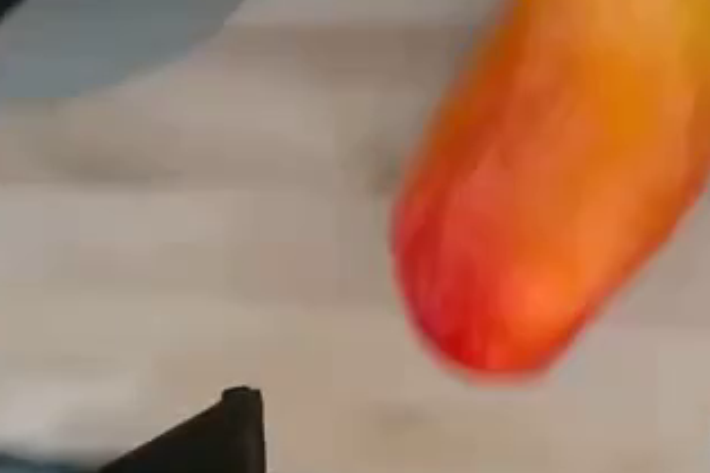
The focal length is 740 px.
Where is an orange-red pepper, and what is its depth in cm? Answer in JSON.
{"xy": [566, 130], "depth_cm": 13.6}
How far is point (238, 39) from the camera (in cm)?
19.9
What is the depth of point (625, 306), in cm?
22.4
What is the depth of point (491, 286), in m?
0.156
